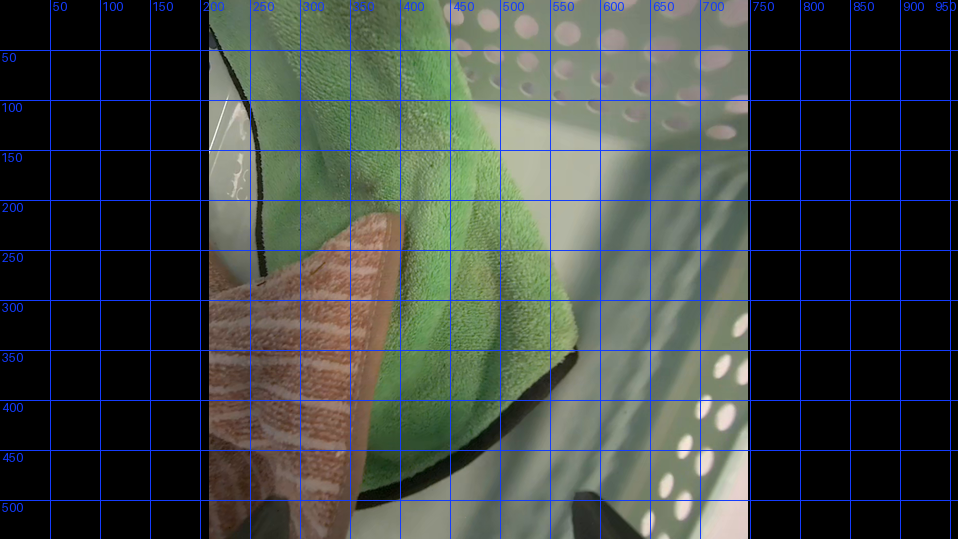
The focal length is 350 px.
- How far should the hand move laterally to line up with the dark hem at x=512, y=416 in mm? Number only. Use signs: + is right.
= 33
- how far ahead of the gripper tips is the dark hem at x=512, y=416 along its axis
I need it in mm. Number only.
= 46
